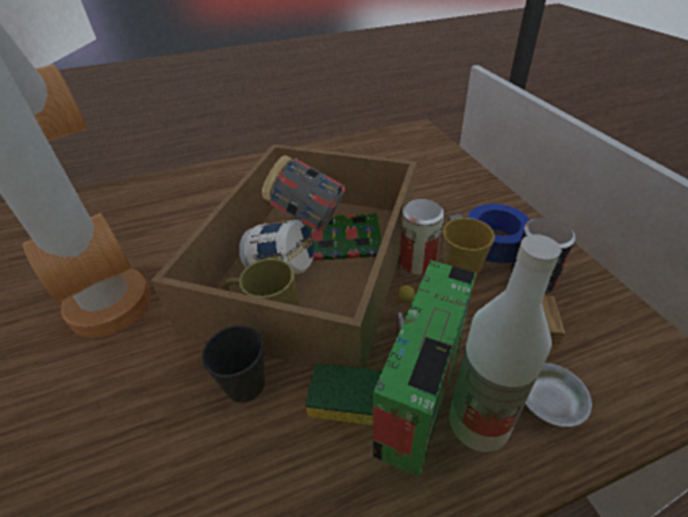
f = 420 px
the sponge @ 342,393 depth estimate = 547 millimeters
true distance the bowl @ 560,397 to the spot at 345,294 = 344 millimeters
depth order the book @ 348,237 vs the cup @ 234,357 - farther = The book
nearer of the spot at 345,294 and the bowl @ 560,397 = The bowl @ 560,397
the spot at 429,279 observed depth = 519 millimeters
3D distance between the sponge @ 342,393 and the cup @ 234,357 = 162 millimeters
straight-line distance the book @ 348,237 to the spot at 54,272 = 461 millimeters
the spot at 43,470 depth (from camera) = 530 millimeters
